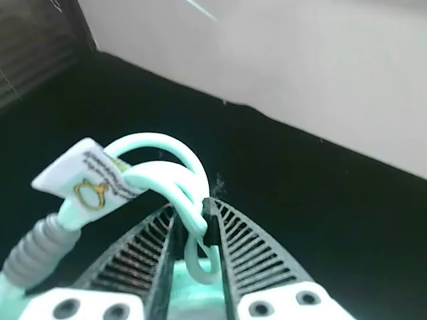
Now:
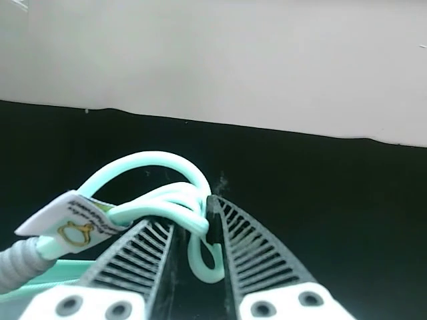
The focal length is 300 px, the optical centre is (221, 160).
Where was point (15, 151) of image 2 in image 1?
[153, 122]
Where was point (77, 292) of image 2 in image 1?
on the gripper
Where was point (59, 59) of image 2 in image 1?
[227, 49]
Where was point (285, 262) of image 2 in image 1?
on the gripper
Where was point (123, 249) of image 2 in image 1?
on the gripper
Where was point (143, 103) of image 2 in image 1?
[286, 110]
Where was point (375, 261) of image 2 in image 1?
out of view
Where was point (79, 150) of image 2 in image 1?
[210, 138]
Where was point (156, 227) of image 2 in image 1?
on the gripper
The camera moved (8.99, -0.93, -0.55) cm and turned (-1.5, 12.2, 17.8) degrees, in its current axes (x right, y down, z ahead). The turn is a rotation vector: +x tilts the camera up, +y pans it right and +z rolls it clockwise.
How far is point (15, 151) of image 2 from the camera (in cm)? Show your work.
Match in image 1: (153, 122)
Lens distortion: small
With the camera's turn undone = (153, 122) rotated by (1.5, -12.2, -17.8) degrees = (71, 146)
Parallax in x = 71 - 15 = 56 px
Pixels from centre = 71 - 221 = -150 px
Depth = (focal length * move right - pixels from centre * move ahead) / parallax = (300 * 8.99 - (-150) * (-0.55)) / 56 = (2697 - 82.5) / 56 = 2614.5 / 56 = 46.7 cm
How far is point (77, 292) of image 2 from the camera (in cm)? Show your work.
Match in image 1: it moves with the camera, so can't triangulate
Depth by eye: about 7.7 cm
